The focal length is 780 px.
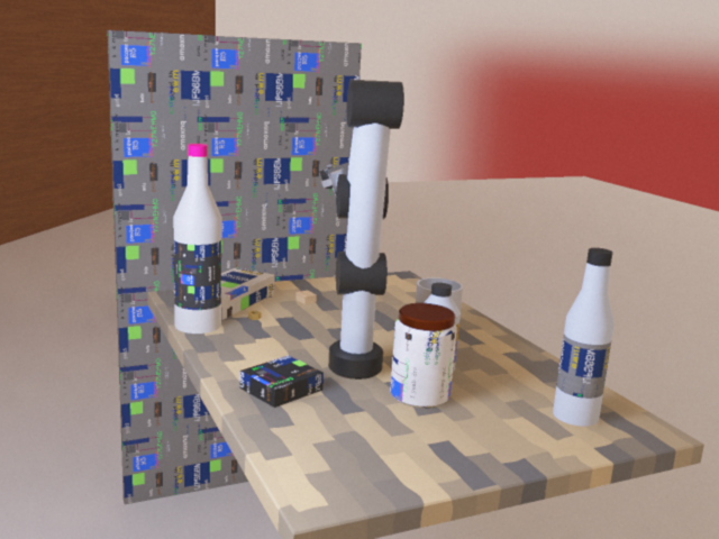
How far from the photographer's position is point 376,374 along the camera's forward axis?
113.7 cm

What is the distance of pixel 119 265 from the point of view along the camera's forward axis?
5.713 ft

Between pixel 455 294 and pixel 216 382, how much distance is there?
40.4cm

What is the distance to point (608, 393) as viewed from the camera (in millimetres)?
1132

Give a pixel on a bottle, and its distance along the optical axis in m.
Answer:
(198, 250), 1.220 m

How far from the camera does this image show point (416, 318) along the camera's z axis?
1020 millimetres

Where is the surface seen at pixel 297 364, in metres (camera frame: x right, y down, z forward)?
(-0.088, 0.134, 1.095)

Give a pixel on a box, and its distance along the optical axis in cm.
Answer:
(281, 381), 103.9 cm

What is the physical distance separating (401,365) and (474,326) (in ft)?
1.180

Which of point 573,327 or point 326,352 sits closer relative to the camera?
point 573,327

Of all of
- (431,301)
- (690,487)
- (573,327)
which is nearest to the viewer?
(573,327)

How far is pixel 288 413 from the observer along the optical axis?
3.317 feet

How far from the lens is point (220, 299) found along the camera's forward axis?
128.1cm

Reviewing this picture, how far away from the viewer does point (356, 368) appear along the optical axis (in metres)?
1.118

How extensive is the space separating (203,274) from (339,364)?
0.913ft

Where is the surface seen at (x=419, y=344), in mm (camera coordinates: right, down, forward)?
(79, 98, 1019)

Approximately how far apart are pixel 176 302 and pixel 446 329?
474 millimetres

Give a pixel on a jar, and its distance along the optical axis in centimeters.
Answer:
(424, 355), 102.3 centimeters

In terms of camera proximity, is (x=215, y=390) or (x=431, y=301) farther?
(x=431, y=301)

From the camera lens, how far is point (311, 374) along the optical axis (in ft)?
3.495
